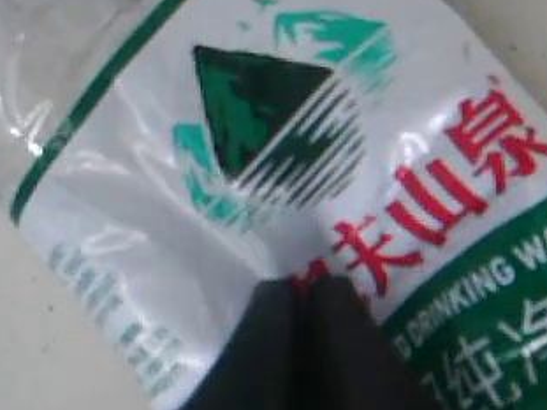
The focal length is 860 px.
Tell me how far into the scene the surface at (167, 405) sits, measured from the camera. Measure in metres.
0.123
Any idea how far the surface at (167, 405) is from the surface at (461, 120)? Measure in metres.
0.055
Length of the straight line joining the surface at (363, 300) and the surface at (384, 213)? Measure in metres.
0.011
